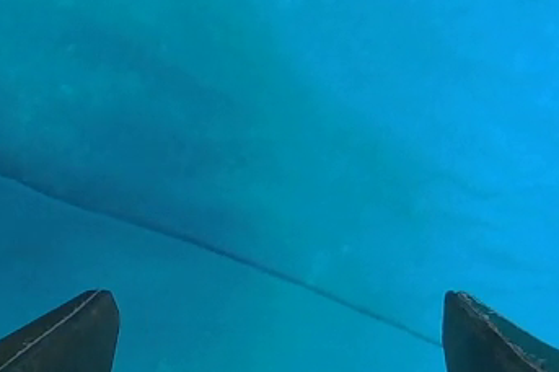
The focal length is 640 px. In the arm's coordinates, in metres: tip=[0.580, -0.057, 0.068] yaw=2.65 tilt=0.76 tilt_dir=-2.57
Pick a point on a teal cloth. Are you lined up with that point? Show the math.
Teal cloth: at (277, 70)
Where the gripper would land if lowered vertically: (212, 249)
Offset right in the image ~ 0.021 m
Offset up in the image ~ 0.053 m
Image right, in the arm's axes = (cos(yaw), sin(yaw)) = (cos(2.65), sin(2.65)) = (-0.882, 0.472)
Image up, in the arm's axes = (-sin(yaw), cos(yaw)) = (-0.472, -0.882)
Move = offset right * image right + offset up * image up = 0.021 * (-0.882, 0.472) + 0.053 * (-0.472, -0.882) = (-0.044, -0.037) m
Goal = tip + move = (0.580, -0.057) + (-0.044, -0.037) = (0.536, -0.094) m
Distance to move = sqrt((-0.044)**2 + (-0.037)**2) = 0.057 m
Lined up (within 0.02 m)? 0.057 >= 0.02, so no
